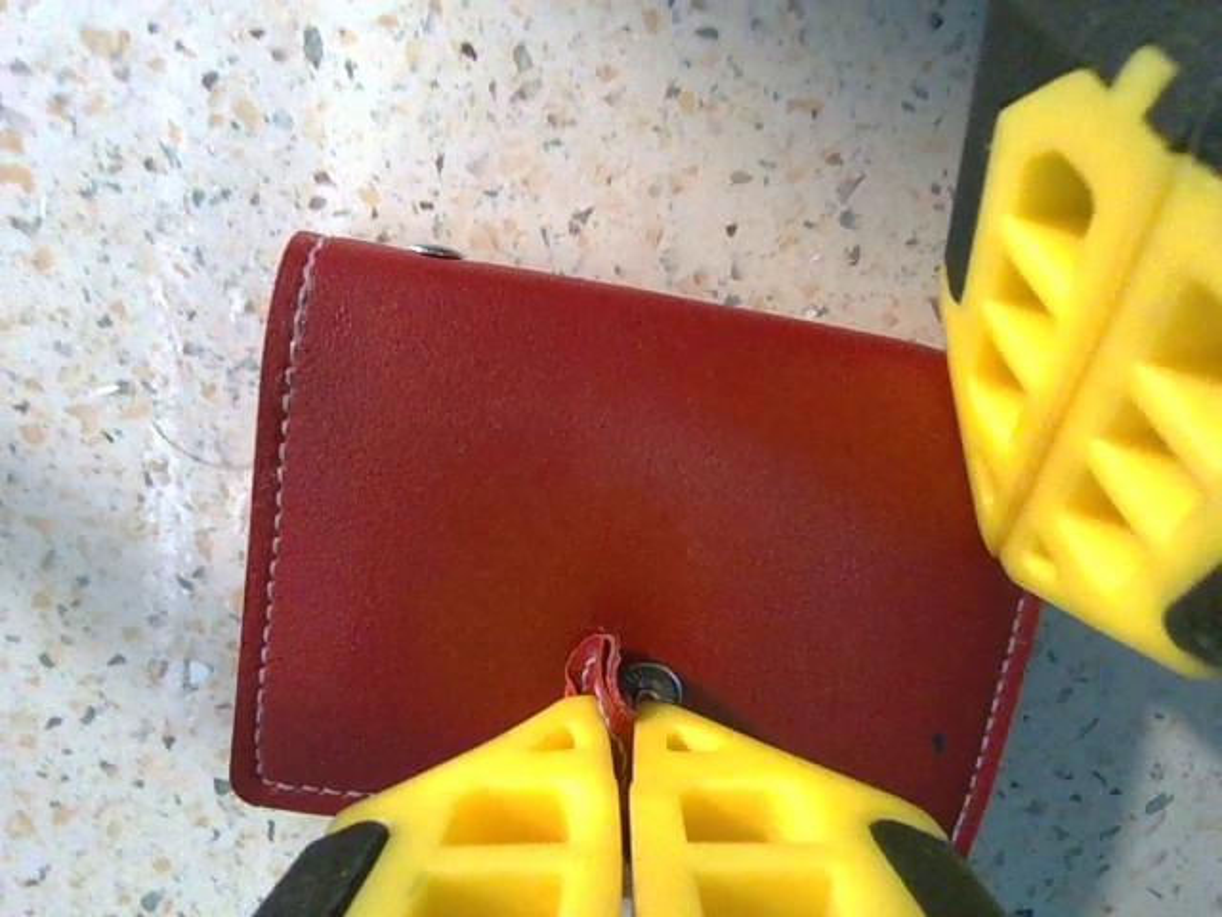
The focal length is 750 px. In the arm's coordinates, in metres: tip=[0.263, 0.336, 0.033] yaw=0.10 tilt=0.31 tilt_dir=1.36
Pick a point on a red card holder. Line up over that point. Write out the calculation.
Red card holder: at (631, 516)
Spot straight below the gripper: (610, 668)
Offset right in the picture ≈ 0.002 m
Offset up in the picture ≈ 0.028 m
Picture right, in the arm's axes = (cos(yaw), sin(yaw)) = (cos(0.10), sin(0.10)) = (0.995, 0.100)
Picture up, in the arm's axes = (-sin(yaw), cos(yaw)) = (-0.100, 0.995)
Move = offset right × picture right + offset up × picture up = 0.002 × (0.995, 0.100) + 0.028 × (-0.100, 0.995) = (-0.001, 0.028) m
Target = tip + move = (0.263, 0.336) + (-0.001, 0.028) = (0.262, 0.364) m
Length of the move = √((-0.001)² + 0.028²) = 0.028 m
Lined up before moving (within 0.02 m)? 0.028 ≥ 0.02, so no
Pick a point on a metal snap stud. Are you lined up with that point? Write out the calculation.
Metal snap stud: at (653, 682)
Spot straight below the gripper: (610, 668)
Offset right in the picture ≈ 0.005 m
Offset up in the picture ≈ 0.007 m
Picture right, in the arm's axes = (cos(yaw), sin(yaw)) = (cos(0.10), sin(0.10)) = (0.995, 0.100)
Picture up, in the arm's axes = (-sin(yaw), cos(yaw)) = (-0.100, 0.995)
Move = offset right × picture right + offset up × picture up = 0.005 × (0.995, 0.100) + 0.007 × (-0.100, 0.995) = (0.004, 0.007) m
Target = tip + move = (0.263, 0.336) + (0.004, 0.007) = (0.267, 0.343) m
Length of the move = √(0.004² + 0.007²) = 0.008 m
Lined up (within 0.02 m)? 0.008 < 0.02, so yes
